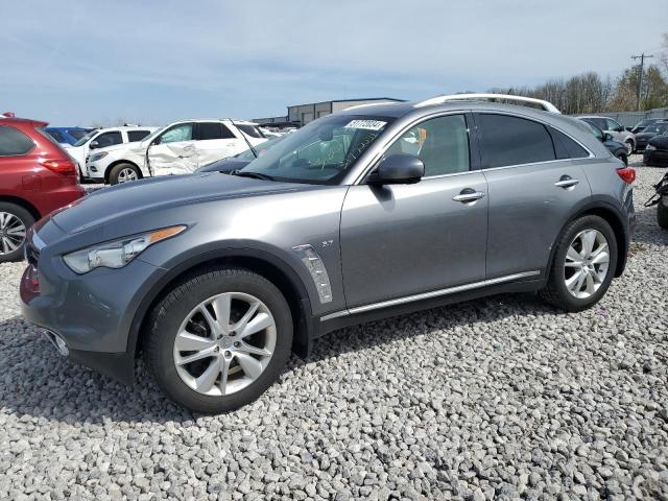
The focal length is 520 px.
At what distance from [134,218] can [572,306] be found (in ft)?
10.9

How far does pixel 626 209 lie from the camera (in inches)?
169

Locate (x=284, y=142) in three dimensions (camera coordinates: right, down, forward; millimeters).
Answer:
(-388, -846, 4109)

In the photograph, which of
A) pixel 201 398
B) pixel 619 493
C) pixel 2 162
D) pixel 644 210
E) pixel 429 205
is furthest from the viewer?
pixel 644 210

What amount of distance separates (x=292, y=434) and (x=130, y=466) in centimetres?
78

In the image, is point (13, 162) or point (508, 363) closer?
point (508, 363)

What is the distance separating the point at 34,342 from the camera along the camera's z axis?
377 cm

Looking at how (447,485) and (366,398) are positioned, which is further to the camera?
(366,398)

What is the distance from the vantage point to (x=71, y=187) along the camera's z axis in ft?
20.5

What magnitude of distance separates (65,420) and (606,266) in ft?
13.1

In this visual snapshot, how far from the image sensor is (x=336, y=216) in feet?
9.84

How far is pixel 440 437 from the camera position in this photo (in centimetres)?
263

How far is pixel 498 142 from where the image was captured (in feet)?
12.3

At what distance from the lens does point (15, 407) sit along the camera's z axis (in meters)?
2.96

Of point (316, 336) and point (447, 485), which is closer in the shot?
point (447, 485)

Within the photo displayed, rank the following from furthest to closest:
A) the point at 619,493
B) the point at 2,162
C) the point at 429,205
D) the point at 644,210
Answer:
the point at 644,210, the point at 2,162, the point at 429,205, the point at 619,493

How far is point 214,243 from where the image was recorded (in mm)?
2650

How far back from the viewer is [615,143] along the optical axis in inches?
539

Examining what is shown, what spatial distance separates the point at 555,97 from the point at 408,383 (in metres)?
79.9

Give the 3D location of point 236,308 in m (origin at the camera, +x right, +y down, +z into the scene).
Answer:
(-0.52, 0.31, 2.80)

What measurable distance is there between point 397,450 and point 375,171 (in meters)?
1.57

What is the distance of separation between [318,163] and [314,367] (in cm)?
134

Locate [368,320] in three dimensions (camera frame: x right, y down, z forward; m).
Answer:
(0.22, 0.44, 3.26)
